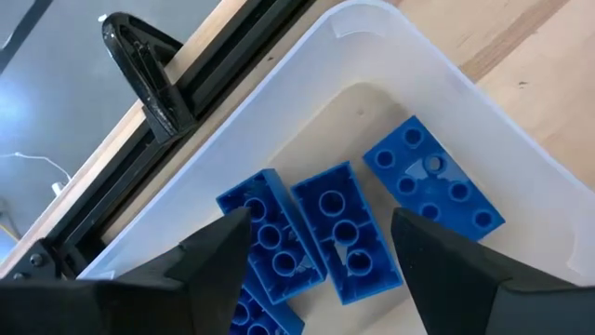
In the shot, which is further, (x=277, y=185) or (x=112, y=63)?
(x=112, y=63)

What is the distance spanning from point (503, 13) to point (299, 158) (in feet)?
0.422

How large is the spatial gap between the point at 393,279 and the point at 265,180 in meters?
0.079

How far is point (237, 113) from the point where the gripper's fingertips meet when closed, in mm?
52

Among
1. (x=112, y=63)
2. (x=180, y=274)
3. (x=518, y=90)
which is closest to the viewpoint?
(x=180, y=274)

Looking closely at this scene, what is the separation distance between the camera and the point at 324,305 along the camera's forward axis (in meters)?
0.176

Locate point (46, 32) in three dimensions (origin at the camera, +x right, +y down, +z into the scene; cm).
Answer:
(-112.1, -61.0, 131.8)

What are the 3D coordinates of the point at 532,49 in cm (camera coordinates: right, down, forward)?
(11.6, -6.0, 14.9)

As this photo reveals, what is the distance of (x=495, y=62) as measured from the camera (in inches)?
6.00

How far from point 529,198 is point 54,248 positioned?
0.283m

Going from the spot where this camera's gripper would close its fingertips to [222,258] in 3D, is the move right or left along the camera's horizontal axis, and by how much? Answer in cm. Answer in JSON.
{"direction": "left", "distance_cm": 2.9}

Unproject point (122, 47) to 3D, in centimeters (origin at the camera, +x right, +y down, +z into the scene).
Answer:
(-9.1, -6.3, 15.3)

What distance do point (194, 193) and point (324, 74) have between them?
0.101 meters

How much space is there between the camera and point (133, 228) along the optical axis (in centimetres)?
14.1

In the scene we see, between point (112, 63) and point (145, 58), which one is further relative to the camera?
point (112, 63)

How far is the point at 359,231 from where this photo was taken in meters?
0.149

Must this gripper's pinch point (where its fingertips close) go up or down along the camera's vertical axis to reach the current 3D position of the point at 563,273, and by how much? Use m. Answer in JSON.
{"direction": "down", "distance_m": 0.032}

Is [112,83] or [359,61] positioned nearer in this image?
[359,61]

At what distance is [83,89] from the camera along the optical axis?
4.211 feet

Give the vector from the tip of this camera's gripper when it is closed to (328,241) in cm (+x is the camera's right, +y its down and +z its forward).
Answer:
(0.5, 1.7, 4.4)

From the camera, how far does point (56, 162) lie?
133.3cm

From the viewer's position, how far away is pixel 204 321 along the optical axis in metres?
0.066

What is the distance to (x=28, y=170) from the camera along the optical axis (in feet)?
4.510

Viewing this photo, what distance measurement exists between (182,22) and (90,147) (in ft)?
2.173

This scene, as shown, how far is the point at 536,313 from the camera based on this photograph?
2.00 inches

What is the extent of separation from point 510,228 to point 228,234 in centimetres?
14.8

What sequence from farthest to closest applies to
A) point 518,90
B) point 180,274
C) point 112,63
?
1. point 112,63
2. point 518,90
3. point 180,274
